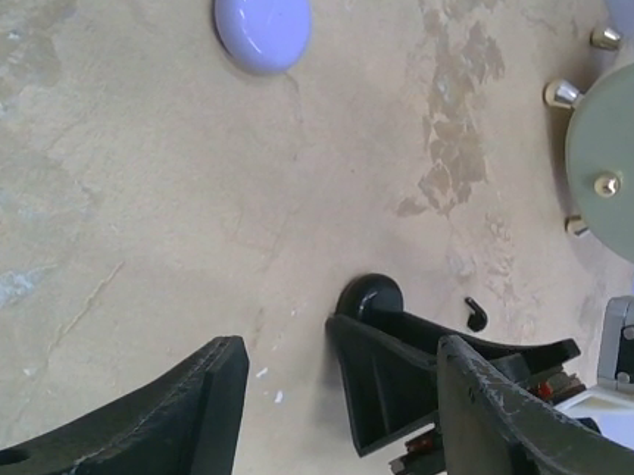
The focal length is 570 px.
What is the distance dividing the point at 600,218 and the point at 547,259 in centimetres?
6.7

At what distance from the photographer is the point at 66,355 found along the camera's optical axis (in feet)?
0.78

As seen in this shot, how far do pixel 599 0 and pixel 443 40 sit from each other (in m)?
0.30

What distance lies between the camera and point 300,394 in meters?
0.34

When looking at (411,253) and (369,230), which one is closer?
(369,230)

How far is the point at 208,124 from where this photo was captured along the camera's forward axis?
0.27 m

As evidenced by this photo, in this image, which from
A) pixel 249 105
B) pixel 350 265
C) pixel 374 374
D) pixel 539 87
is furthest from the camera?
pixel 539 87

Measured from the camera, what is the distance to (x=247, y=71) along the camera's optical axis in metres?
0.28

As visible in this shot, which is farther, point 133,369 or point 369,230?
point 369,230

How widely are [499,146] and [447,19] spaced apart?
121mm

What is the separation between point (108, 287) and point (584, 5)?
53.0 centimetres

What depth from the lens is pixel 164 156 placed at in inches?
10.07

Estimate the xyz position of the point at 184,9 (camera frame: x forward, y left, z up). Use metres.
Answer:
(0.254, 0.057, 0.098)

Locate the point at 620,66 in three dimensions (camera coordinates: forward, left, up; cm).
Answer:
(44.8, -24.8, 14.0)

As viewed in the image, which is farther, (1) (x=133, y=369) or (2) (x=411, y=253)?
(2) (x=411, y=253)

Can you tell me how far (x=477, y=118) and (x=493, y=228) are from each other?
97 mm

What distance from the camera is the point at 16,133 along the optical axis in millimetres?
215

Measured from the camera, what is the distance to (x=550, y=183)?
54.5 cm

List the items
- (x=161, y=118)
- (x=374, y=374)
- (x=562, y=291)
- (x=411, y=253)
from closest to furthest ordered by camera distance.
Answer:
(x=161, y=118) < (x=374, y=374) < (x=411, y=253) < (x=562, y=291)

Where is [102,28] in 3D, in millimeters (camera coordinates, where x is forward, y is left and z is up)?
(231, 83, 81)

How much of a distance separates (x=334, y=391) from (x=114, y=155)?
0.645 feet

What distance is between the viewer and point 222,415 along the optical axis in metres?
0.12

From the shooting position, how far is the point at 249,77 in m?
0.28
